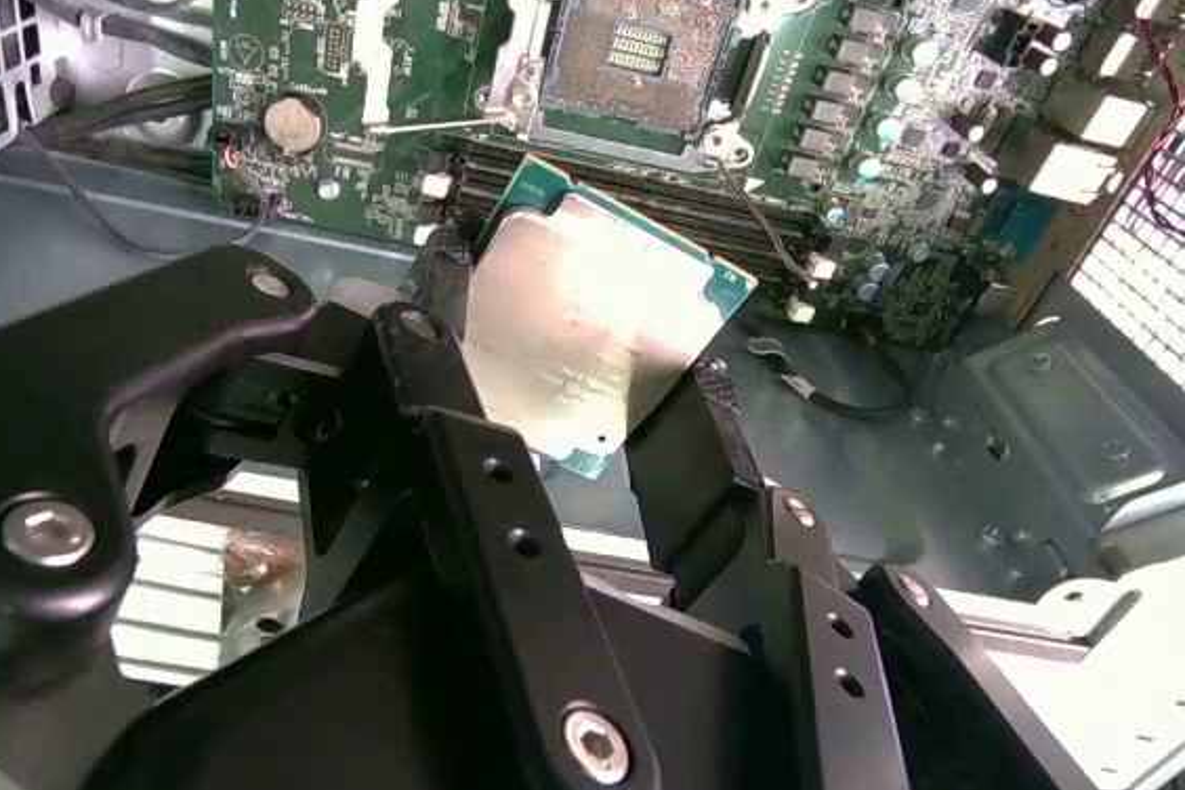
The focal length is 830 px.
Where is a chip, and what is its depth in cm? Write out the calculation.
Location: (641, 45)
Edge pixels: (557, 27), (719, 65)
Apparent size = √((719 − 557)² + (65 − 27)²) = 166 px
Physical size ≈ 5.7 cm
Depth = focal length × physical size / apparent size = 830 × 5.7 / 166 = 28.5 cm
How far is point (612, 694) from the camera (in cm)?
6.8
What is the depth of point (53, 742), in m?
0.058
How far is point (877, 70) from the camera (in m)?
0.284
